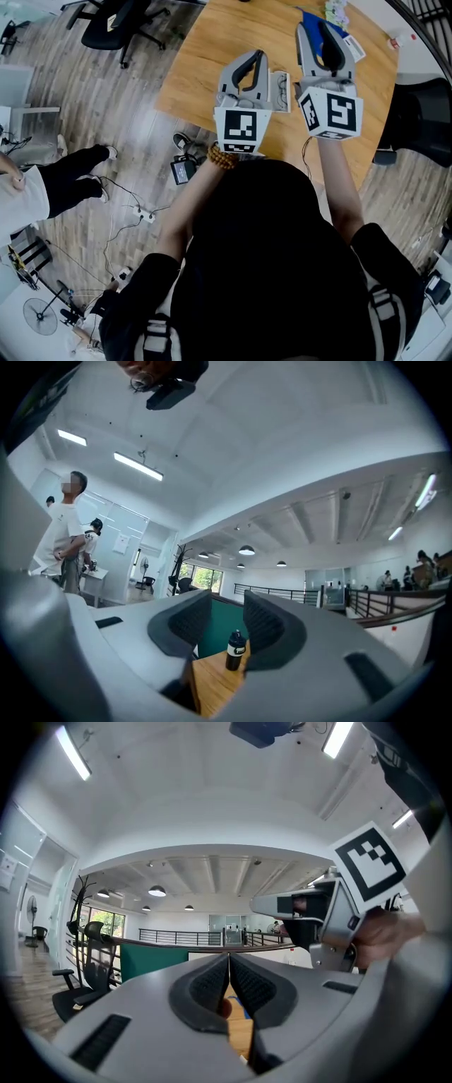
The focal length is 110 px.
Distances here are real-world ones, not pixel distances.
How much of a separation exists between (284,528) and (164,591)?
4589mm

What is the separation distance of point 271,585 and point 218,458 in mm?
6057

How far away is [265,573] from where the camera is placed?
581.5cm

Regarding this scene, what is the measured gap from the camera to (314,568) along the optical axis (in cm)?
396.3

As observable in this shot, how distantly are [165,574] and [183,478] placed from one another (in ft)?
8.77

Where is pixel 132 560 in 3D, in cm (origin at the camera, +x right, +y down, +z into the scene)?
(-228.8, 50.2, 207.8)

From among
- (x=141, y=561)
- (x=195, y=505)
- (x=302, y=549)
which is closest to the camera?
(x=195, y=505)

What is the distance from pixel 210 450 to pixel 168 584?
3.48m

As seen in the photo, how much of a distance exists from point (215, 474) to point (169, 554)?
2463 millimetres

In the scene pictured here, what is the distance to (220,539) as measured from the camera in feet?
17.88

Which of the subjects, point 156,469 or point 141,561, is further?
point 141,561

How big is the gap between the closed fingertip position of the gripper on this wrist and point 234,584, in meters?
7.54

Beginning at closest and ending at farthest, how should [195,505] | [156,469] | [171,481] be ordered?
[156,469] → [171,481] → [195,505]

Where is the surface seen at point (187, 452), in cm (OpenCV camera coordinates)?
(-89.6, -201.2, 198.0)

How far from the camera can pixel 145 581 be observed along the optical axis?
10.860 ft

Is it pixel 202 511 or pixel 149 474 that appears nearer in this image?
pixel 149 474

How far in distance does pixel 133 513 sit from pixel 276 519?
435.3 centimetres

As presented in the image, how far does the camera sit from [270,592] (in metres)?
5.22

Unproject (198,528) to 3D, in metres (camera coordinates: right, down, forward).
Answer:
(-0.641, -0.241, 2.374)

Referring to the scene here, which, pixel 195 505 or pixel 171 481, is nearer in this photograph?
pixel 171 481

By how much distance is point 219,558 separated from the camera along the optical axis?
578.4cm

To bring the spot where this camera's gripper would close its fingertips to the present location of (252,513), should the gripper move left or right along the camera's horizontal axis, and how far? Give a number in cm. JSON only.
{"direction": "right", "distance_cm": 36.9}

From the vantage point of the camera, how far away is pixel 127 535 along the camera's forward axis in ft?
6.80

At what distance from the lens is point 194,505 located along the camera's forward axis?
327.8cm

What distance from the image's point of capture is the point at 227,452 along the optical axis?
75.97 inches

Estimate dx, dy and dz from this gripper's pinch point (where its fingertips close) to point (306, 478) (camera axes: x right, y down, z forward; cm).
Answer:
(79.9, -66.9, 71.2)

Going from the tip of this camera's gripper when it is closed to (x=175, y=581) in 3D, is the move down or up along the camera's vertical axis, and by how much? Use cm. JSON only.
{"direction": "down", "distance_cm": 69.3}
